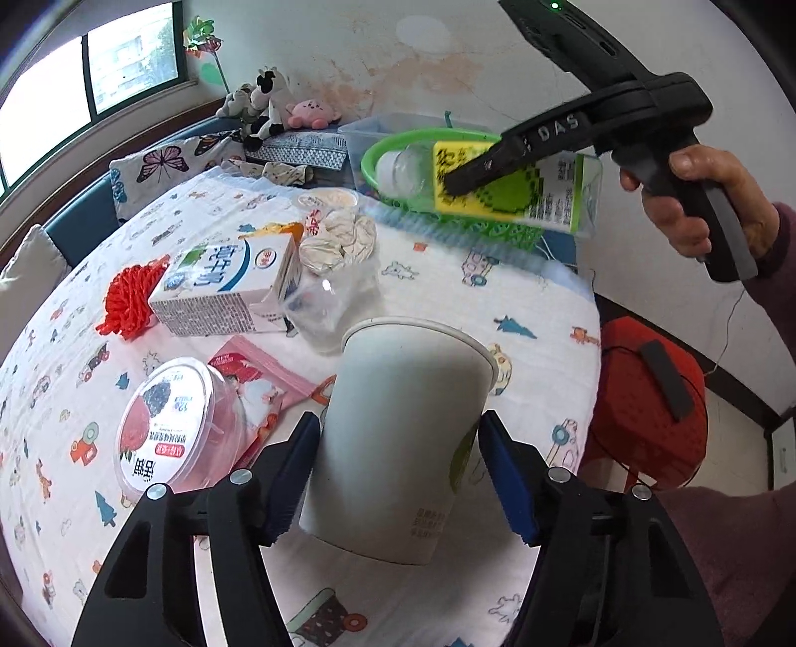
### Looking at this photo, is the bottle or the patterned tablecloth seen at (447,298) farther from where the picture was taken?
patterned tablecloth

### Compute the norm of the vector from the basket seen at (507,233) to the milk carton seen at (228,283). Report lengths in m.
0.25

### ok so the white paper cup and the crumpled tissue, which one is further away from the camera in this shot
crumpled tissue

### I need the width of the white paper cup. Report lengths in m.
0.05

